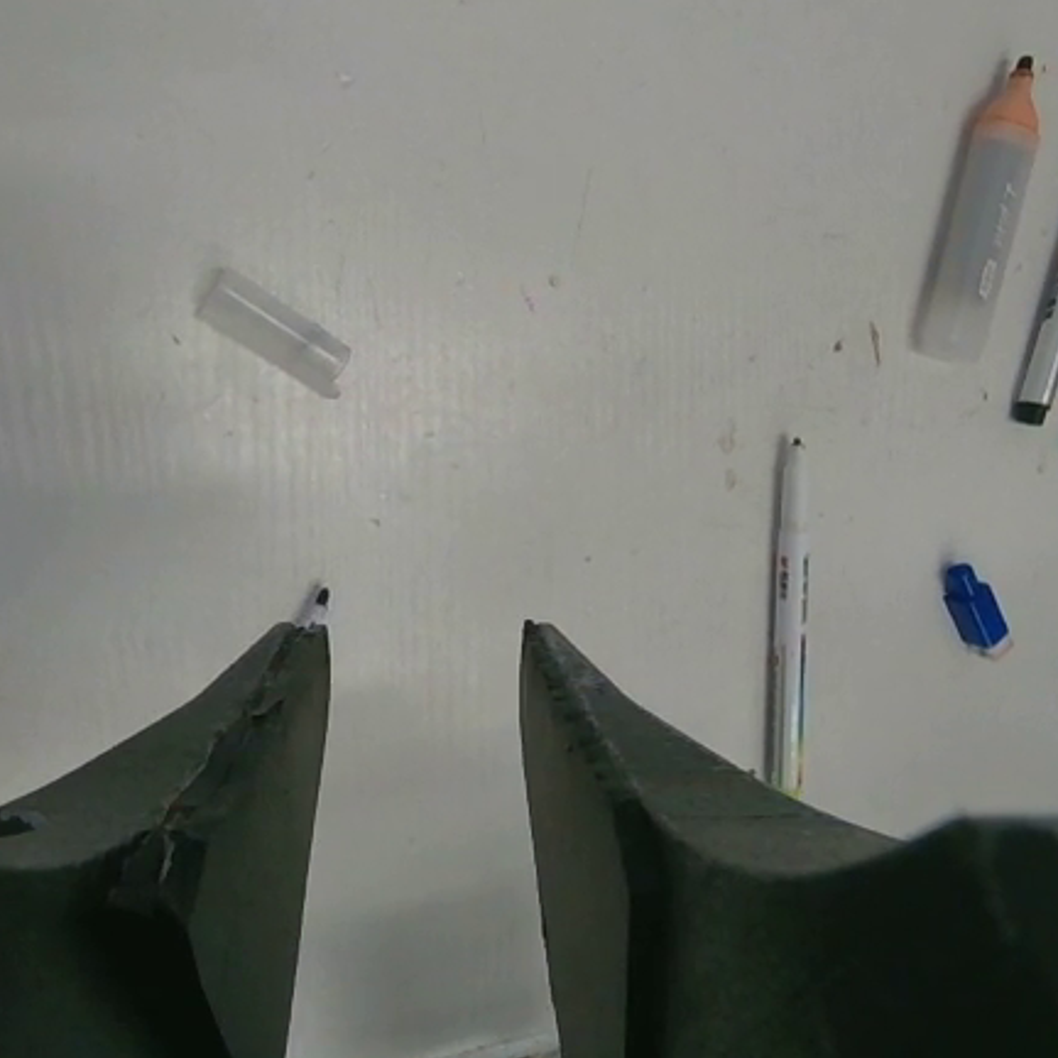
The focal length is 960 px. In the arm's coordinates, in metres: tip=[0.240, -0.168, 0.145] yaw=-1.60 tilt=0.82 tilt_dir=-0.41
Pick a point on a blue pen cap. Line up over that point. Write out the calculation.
Blue pen cap: at (971, 601)
Spot straight below the gripper: (254, 534)
Error right in the image ≈ 0.263 m
Error up in the image ≈ -0.036 m
Image right, in the arm's axes = (cos(yaw), sin(yaw)) = (cos(-1.60), sin(-1.60)) = (-0.029, -1.000)
Image up, in the arm's axes = (-sin(yaw), cos(yaw)) = (1.000, -0.029)
Move = error right * image right + error up * image up = 0.263 * (-0.029, -1.000) + (-0.036) * (1.000, -0.029) = (-0.044, -0.262) m
New position = tip + move = (0.240, -0.168) + (-0.044, -0.262) = (0.196, -0.430) m
Length of the move = sqrt((-0.044)^2 + (-0.262)^2) = 0.266 m
Lined up already (within 0.02 m)? 0.266 >= 0.02, so no
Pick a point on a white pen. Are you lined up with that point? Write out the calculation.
White pen: at (792, 571)
Spot straight below the gripper: (254, 534)
Error right in the image ≈ 0.184 m
Error up in the image ≈ -0.022 m
Image right, in the arm's axes = (cos(yaw), sin(yaw)) = (cos(-1.60), sin(-1.60)) = (-0.029, -1.000)
Image up, in the arm's axes = (-sin(yaw), cos(yaw)) = (1.000, -0.029)
Move = error right * image right + error up * image up = 0.184 * (-0.029, -1.000) + (-0.022) * (1.000, -0.029) = (-0.027, -0.183) m
New position = tip + move = (0.240, -0.168) + (-0.027, -0.183) = (0.213, -0.351) m
Length of the move = sqrt((-0.027)^2 + (-0.183)^2) = 0.185 m
Lined up (within 0.02 m)? 0.185 >= 0.02, so no
